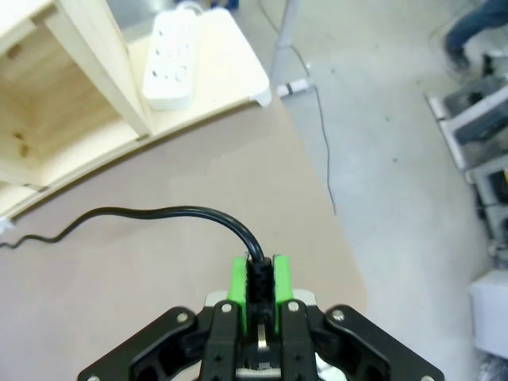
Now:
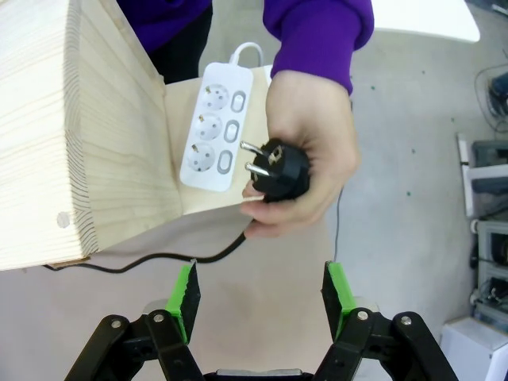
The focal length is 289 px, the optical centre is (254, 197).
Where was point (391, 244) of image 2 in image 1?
[392, 212]
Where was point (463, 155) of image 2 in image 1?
[437, 111]
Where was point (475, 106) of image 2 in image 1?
[435, 66]
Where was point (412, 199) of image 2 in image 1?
[399, 164]
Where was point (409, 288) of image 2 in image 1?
[424, 253]
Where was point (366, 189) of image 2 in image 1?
[351, 164]
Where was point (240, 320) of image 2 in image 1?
[232, 247]
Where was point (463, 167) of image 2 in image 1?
[441, 123]
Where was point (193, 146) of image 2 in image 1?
[153, 72]
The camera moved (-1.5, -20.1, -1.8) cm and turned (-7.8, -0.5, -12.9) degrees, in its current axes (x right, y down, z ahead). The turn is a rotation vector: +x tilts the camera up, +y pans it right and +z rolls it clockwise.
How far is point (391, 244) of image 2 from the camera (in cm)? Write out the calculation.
Same point in image 1: (392, 212)
Lens distortion: too large to triangulate
Depth by eye ≈ 142.7 cm
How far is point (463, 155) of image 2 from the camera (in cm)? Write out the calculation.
Same point in image 1: (437, 111)
Lens distortion: too large to triangulate
Depth by eye ≈ 144.1 cm
